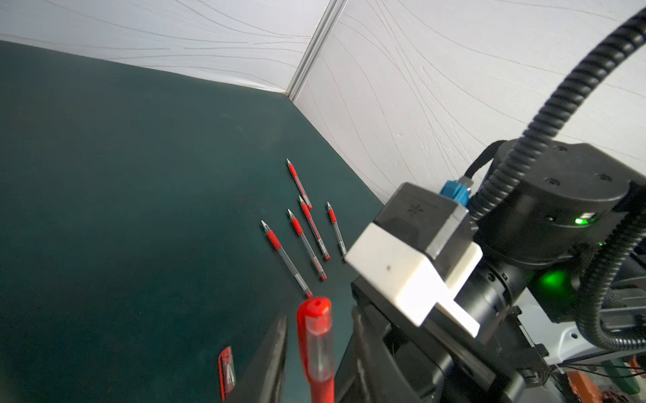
Quick question, how long is the red pen cap seen at column 315, row 309? I need it in m.
Answer: 0.033 meters
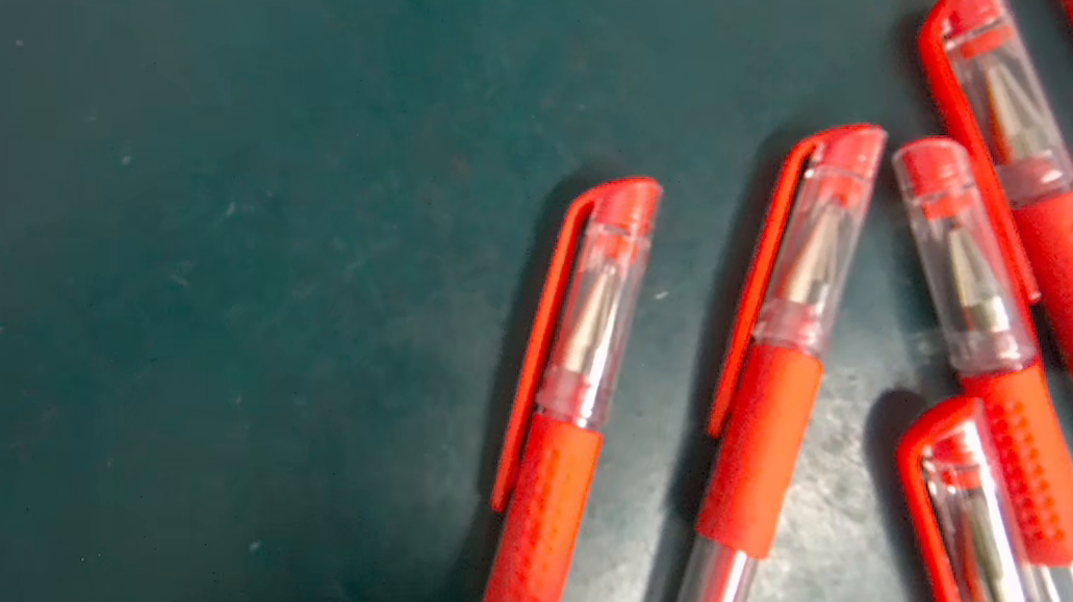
Quick question, how long is the pen cap seen at column 980, row 311? I need it in m.
Answer: 0.036 meters
